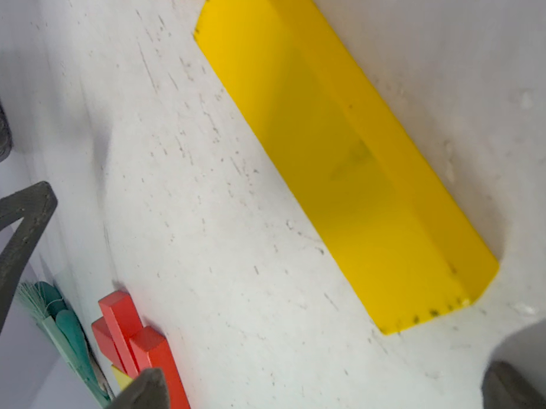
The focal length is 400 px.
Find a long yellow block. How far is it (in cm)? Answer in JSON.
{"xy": [415, 260], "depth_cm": 8.3}
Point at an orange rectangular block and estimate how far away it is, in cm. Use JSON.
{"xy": [123, 321], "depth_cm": 28.5}
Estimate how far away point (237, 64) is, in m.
0.10
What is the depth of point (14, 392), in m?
0.59
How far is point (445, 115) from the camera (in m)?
0.08
